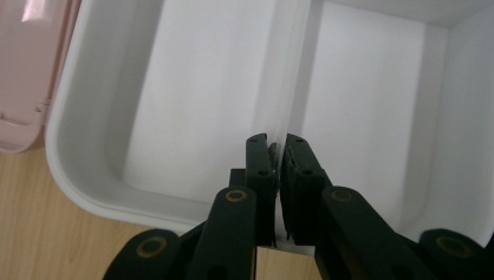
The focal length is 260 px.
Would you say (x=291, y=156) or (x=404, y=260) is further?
(x=291, y=156)

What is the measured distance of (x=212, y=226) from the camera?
6.2 centimetres

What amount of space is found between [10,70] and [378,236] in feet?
1.020

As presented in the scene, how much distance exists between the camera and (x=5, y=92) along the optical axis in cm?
22.9

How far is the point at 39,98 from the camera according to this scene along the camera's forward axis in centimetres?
22.0

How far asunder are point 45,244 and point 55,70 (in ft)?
0.734

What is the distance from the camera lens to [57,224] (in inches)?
12.32

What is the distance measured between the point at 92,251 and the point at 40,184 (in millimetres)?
108

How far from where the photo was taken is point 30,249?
1.034 feet

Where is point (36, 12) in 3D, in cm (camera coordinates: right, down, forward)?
(-19.2, -11.6, 23.4)

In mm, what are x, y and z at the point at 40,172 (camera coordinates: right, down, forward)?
(-258, 40, 320)

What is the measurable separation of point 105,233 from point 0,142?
0.150 metres

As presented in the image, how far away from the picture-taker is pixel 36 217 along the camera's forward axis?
31.7 cm

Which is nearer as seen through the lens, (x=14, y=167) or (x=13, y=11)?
(x=13, y=11)

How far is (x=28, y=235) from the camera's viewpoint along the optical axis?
316 millimetres

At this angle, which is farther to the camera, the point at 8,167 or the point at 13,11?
the point at 8,167

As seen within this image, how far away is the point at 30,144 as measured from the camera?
0.623 feet

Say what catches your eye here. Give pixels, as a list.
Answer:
- central divider (296, 75)
